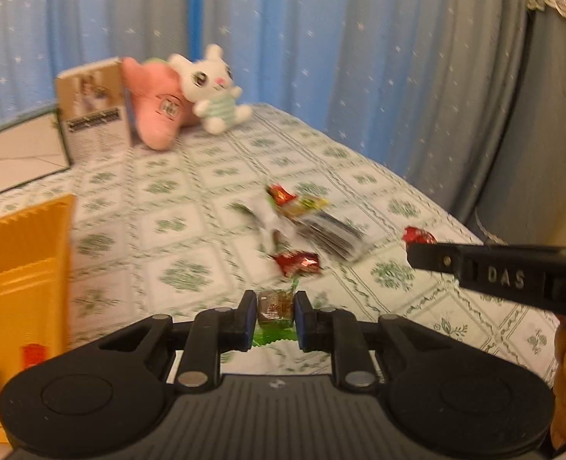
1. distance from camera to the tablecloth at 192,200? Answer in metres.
0.372 metres.
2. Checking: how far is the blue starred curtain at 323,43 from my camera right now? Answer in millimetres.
724 millimetres.
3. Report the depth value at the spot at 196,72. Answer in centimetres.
47.1 centimetres.
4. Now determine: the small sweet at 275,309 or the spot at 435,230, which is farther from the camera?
The spot at 435,230.
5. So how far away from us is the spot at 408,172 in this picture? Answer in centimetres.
113.2 centimetres.
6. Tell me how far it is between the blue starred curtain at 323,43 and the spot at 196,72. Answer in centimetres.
46.2 centimetres.
